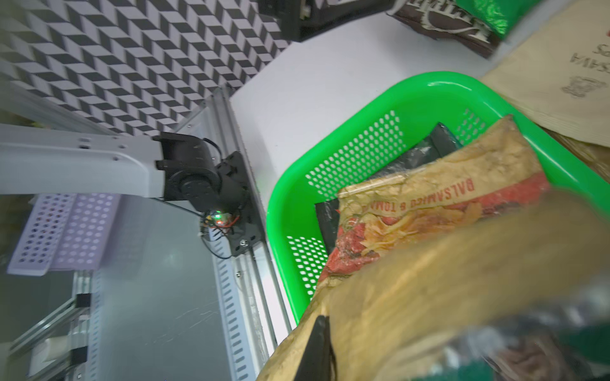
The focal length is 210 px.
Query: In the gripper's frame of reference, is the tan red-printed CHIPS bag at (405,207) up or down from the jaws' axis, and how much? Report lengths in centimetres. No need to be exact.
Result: You'd move 3 centimetres down.
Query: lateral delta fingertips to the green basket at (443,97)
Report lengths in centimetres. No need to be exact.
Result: 13 centimetres right.
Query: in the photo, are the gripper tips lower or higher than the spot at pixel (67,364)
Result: In the photo, the gripper tips appear higher than the spot at pixel (67,364).
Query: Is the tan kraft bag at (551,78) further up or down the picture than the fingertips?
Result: The tan kraft bag at (551,78) is further up in the picture.
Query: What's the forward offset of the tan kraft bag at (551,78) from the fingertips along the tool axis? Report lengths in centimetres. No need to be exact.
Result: I'd say 23 centimetres.
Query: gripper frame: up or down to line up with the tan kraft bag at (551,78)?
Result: The gripper should go up.
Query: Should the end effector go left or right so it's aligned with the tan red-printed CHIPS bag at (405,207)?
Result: Right!
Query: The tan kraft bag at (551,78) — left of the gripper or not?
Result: No.
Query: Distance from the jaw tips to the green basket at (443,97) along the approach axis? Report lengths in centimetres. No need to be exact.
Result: The green basket at (443,97): 19 centimetres.
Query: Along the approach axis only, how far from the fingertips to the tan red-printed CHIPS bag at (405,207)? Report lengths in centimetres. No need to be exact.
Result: Something like 15 centimetres.
